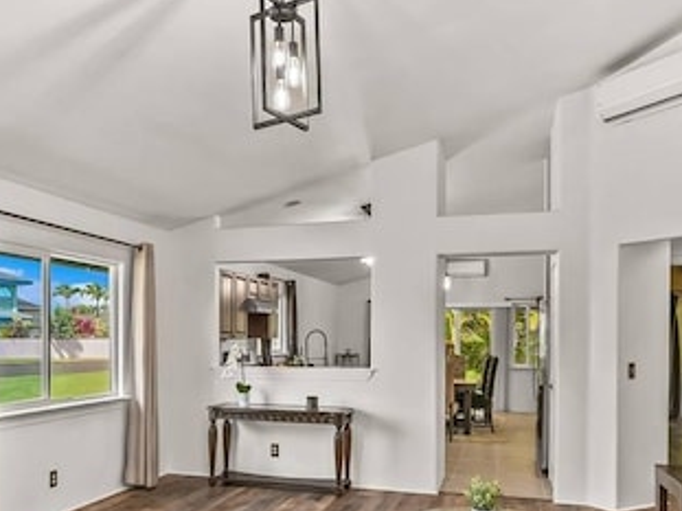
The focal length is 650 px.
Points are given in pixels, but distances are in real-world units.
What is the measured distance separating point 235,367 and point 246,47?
335 centimetres

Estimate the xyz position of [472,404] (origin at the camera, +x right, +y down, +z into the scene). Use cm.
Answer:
(185, 215, 926)

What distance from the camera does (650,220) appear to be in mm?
5009

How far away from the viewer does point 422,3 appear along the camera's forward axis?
11.5 ft

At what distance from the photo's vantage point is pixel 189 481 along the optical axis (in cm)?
569

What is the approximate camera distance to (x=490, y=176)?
24.3 feet

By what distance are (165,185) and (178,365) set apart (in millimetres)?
1884

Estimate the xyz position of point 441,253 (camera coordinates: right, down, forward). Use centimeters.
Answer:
(84, 0, 568)

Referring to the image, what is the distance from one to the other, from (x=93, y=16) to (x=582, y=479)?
4.70 m

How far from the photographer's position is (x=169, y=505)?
4875mm

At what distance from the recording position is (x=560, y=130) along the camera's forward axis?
5618mm

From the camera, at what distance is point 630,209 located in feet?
16.9

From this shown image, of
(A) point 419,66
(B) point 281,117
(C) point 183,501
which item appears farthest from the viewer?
(C) point 183,501

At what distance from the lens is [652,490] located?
518 cm

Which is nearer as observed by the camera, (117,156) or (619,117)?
(117,156)

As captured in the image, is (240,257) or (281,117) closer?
(281,117)

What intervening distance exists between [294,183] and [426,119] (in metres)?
1.34

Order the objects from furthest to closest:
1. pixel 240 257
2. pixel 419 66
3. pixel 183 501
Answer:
pixel 240 257, pixel 183 501, pixel 419 66

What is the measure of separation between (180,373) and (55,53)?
3.63 m

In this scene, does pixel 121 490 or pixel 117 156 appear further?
pixel 121 490

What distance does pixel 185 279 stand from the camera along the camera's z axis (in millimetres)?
6151

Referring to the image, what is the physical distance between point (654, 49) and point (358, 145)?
86.3 inches

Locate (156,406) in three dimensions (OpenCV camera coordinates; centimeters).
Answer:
(-163, 134, 555)
